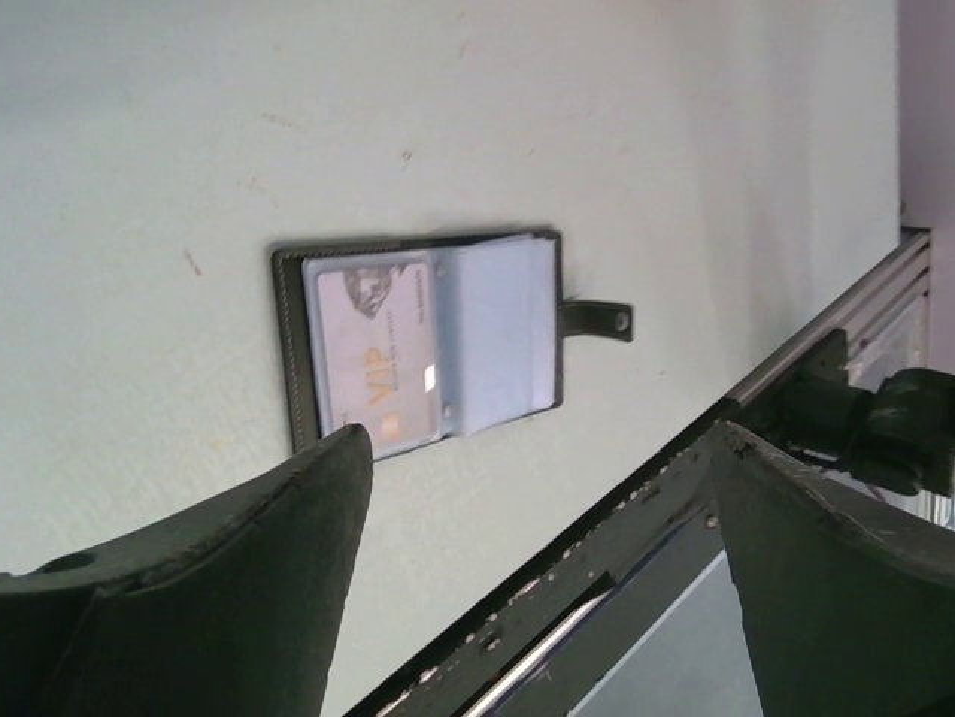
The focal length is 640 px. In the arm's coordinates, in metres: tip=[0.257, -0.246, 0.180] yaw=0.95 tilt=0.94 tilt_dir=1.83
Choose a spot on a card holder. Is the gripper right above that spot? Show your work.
Card holder: at (426, 320)
Going straight down, the gripper lands at: (287, 342)
Error right in the image: about 0.064 m
Error up in the image: about 0.004 m
Image right, in the arm's axes = (cos(yaw), sin(yaw)) = (cos(0.95), sin(0.95)) = (0.582, 0.813)
Image up, in the arm's axes = (-sin(yaw), cos(yaw)) = (-0.813, 0.582)
Move = error right * image right + error up * image up = 0.064 * (0.582, 0.813) + 0.004 * (-0.813, 0.582) = (0.034, 0.054) m
Target = tip + move = (0.257, -0.246) + (0.034, 0.054) = (0.291, -0.192) m
Length of the move = sqrt(0.034^2 + 0.054^2) = 0.064 m
Lined up (within 0.02 m)? 0.064 >= 0.02, so no
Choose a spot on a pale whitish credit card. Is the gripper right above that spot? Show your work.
Pale whitish credit card: at (373, 298)
Going straight down, the gripper lands at: (287, 342)
Error right in the image: about 0.039 m
Error up in the image: about 0.017 m
Image right, in the arm's axes = (cos(yaw), sin(yaw)) = (cos(0.95), sin(0.95)) = (0.582, 0.813)
Image up, in the arm's axes = (-sin(yaw), cos(yaw)) = (-0.813, 0.582)
Move = error right * image right + error up * image up = 0.039 * (0.582, 0.813) + 0.017 * (-0.813, 0.582) = (0.009, 0.042) m
Target = tip + move = (0.257, -0.246) + (0.009, 0.042) = (0.266, -0.204) m
Length of the move = sqrt(0.009^2 + 0.042^2) = 0.043 m
Lined up (within 0.02 m)? 0.043 >= 0.02, so no
